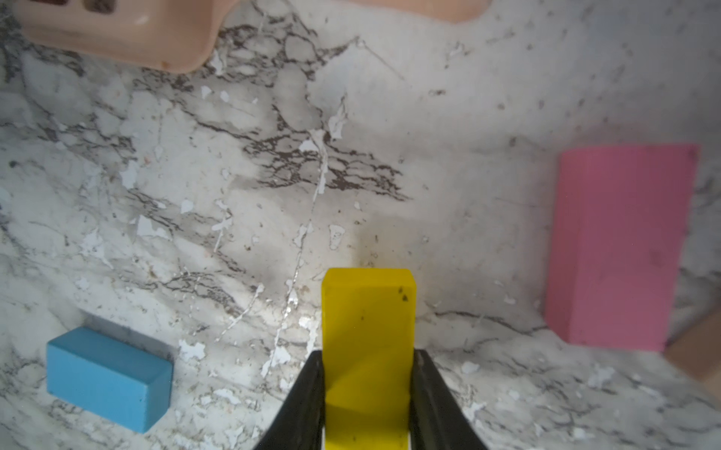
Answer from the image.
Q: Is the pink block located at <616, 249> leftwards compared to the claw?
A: No
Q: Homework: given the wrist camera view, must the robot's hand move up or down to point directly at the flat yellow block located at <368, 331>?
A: Up
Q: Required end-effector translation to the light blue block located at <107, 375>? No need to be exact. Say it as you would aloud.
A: Twelve centimetres to the left, three centimetres down, one centimetre forward
